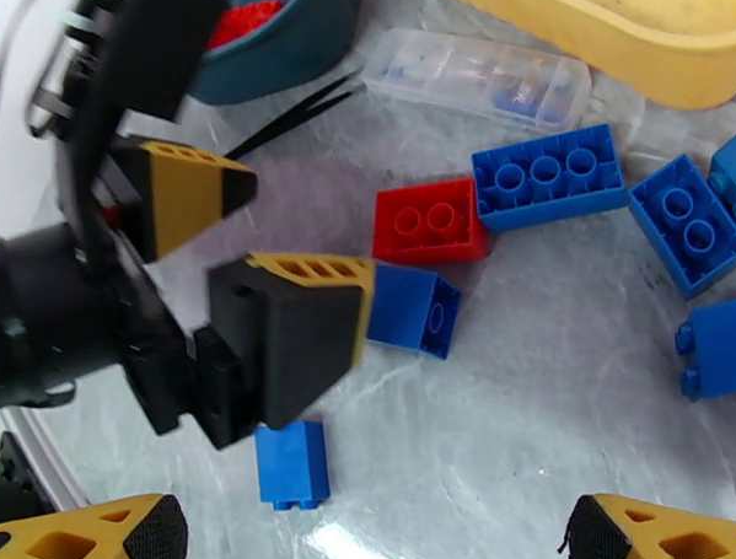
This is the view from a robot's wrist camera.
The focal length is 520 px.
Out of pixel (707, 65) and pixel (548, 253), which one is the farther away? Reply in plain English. Comparing how far pixel (707, 65) and pixel (548, 253) are from the camera, the farther is pixel (548, 253).
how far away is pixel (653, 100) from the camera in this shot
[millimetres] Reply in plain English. The distance from the camera to pixel (653, 100) is 201 millimeters.
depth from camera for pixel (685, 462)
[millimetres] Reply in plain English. Seen from the camera, pixel (685, 462) lies at a depth of 164 millimeters.
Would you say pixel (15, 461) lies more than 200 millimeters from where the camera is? Yes.
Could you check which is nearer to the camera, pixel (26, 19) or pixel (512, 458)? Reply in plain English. In the comparison between pixel (26, 19) and pixel (512, 458), the closer to the camera is pixel (512, 458).
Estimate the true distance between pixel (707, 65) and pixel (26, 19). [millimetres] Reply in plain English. As the crow flies, pixel (707, 65) to pixel (26, 19) is 675 millimeters.
